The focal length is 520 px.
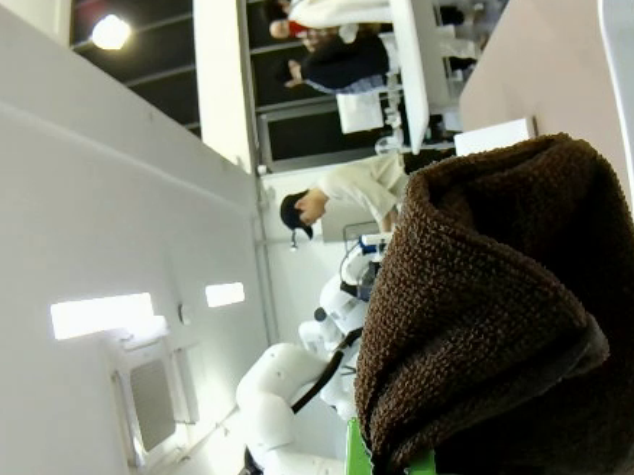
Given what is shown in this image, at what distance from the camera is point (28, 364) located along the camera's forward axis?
6.651 ft

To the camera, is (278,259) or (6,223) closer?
(6,223)

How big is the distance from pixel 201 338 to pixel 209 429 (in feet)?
2.341

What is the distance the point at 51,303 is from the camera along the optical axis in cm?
230.5

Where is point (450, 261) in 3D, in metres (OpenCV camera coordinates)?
(0.027, 0.005, 0.105)

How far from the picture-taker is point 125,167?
328.1cm

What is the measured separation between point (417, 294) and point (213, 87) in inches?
228.71

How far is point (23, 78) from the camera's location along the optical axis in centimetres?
228.1

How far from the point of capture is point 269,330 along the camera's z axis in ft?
18.412

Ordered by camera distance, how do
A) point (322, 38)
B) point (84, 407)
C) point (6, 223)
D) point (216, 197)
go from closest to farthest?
point (6, 223) < point (84, 407) < point (322, 38) < point (216, 197)

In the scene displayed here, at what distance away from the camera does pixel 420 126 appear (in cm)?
207.5

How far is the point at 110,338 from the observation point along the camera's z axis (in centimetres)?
275.7

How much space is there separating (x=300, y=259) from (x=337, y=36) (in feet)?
8.253

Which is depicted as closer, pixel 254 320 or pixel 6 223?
pixel 6 223

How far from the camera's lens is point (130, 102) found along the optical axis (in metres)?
3.491

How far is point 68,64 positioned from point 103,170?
676 mm

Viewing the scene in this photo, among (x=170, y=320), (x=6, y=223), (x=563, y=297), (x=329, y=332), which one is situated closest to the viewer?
(x=563, y=297)

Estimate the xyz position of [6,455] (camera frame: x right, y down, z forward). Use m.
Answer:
(-1.264, 0.820, 1.728)

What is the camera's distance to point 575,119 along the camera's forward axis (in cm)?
47.7

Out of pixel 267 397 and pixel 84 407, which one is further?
pixel 84 407

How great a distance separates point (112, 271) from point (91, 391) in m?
0.748

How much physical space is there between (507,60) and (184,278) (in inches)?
138.81

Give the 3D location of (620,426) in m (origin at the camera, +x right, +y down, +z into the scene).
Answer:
(0.076, 0.047, 0.112)
